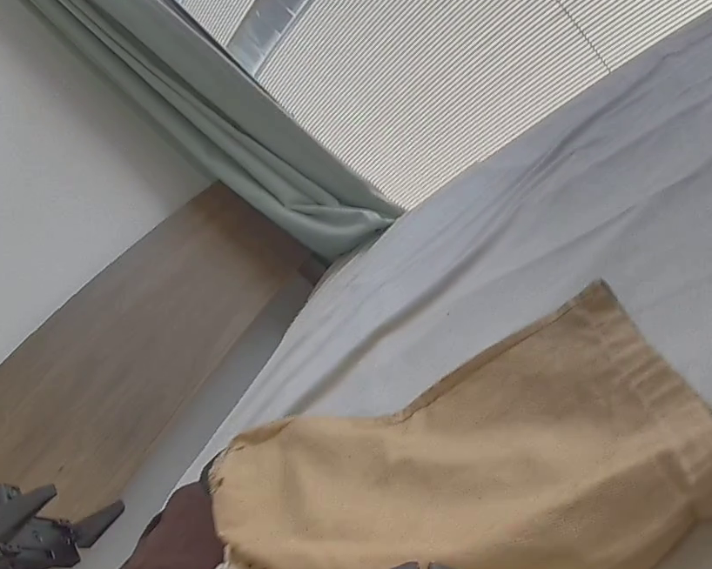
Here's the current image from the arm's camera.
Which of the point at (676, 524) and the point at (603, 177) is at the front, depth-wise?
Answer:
The point at (676, 524)
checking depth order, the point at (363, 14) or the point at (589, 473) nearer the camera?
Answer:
The point at (589, 473)
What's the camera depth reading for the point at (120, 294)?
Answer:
1119 millimetres
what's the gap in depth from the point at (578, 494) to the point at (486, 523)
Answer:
40 millimetres
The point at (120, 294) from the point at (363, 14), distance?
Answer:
959 millimetres
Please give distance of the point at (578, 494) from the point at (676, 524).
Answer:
43 millimetres
